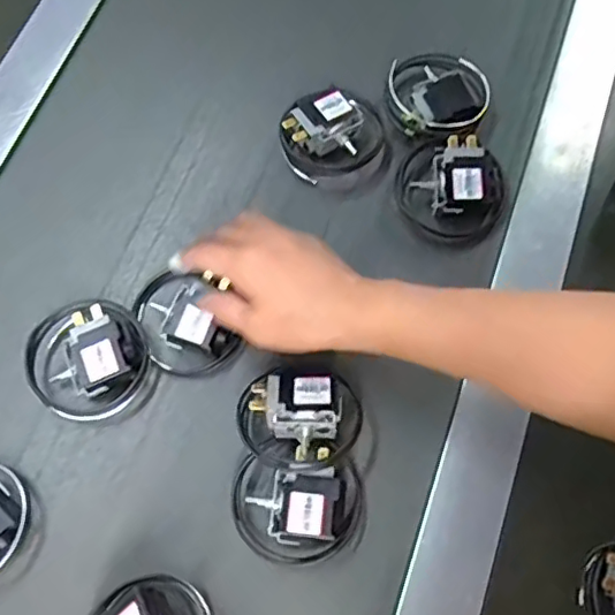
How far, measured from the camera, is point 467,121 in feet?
1.642

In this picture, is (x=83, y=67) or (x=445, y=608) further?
(x=83, y=67)

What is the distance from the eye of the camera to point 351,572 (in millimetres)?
420

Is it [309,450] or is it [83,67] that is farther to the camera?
[83,67]

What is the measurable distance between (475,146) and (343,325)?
0.658 ft

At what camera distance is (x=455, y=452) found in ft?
1.390

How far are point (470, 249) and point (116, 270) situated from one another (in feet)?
0.872

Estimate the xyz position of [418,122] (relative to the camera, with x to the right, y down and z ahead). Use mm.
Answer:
(86, -143, 504)

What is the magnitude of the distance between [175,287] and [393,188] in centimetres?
17.8

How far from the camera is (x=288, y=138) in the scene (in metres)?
0.506

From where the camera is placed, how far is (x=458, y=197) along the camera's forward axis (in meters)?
0.476

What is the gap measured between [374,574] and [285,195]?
28.2 cm

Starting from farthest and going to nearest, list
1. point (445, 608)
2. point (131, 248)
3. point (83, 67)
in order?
point (83, 67) > point (131, 248) > point (445, 608)

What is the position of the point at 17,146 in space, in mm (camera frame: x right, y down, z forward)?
(-230, -128, 519)

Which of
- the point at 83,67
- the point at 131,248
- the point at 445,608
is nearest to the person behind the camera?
the point at 445,608

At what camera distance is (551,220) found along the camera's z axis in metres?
0.494

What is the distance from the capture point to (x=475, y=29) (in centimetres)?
55.8

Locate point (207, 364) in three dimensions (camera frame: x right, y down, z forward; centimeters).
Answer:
(-7.1, 4.1, 46.5)

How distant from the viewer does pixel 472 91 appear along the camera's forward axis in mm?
513

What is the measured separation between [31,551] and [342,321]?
0.256m

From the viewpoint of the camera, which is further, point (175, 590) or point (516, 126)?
point (516, 126)

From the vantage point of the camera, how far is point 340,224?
507 mm

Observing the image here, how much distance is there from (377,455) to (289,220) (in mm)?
192
